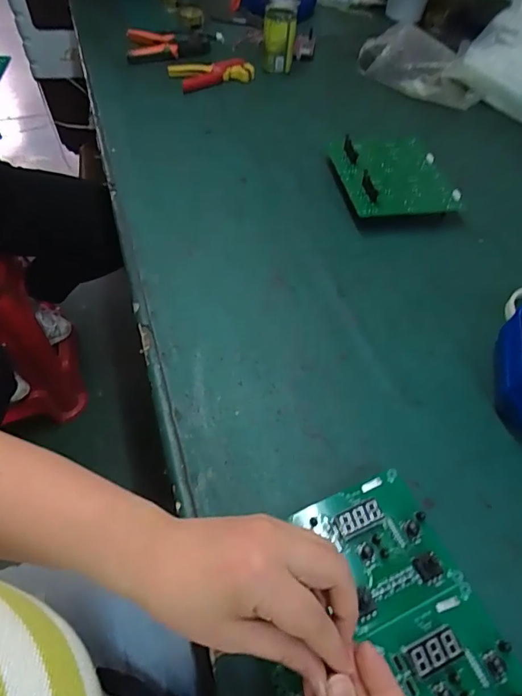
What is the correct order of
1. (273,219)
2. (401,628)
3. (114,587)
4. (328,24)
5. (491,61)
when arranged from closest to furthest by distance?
(114,587) → (401,628) → (273,219) → (491,61) → (328,24)

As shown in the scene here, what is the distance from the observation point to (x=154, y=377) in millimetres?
479

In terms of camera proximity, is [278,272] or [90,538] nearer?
[90,538]

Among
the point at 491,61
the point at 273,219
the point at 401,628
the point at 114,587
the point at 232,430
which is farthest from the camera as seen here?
the point at 491,61

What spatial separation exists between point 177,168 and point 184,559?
25.00 inches

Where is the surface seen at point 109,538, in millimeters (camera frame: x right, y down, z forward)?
(-87, 110, 258)

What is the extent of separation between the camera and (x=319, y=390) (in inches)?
19.10

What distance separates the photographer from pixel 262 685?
1.063 ft

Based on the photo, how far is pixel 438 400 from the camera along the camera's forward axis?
1.610ft

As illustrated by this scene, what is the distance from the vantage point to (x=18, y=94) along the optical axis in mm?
2090

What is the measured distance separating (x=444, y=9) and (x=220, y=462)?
4.338 feet

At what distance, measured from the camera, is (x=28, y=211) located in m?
0.954

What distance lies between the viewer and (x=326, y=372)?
0.501m

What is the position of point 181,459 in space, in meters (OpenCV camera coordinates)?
(-0.076, 0.106, 0.427)

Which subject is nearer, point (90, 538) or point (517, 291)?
point (90, 538)

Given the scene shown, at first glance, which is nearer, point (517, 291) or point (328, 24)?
point (517, 291)

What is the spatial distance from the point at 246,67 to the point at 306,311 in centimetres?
64.5

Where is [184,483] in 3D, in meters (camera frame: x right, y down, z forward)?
(-0.071, 0.125, 0.415)

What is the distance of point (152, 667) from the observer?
15.50 inches

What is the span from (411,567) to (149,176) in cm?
64.1

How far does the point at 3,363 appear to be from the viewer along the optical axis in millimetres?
901

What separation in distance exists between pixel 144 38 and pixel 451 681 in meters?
1.198

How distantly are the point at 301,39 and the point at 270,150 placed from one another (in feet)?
1.514
